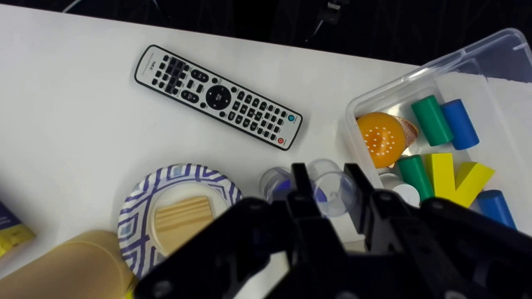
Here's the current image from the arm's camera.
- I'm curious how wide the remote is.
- 4.9 centimetres
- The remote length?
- I'd put the remote at 20.8 centimetres.
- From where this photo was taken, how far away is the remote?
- The depth is 36.6 centimetres.
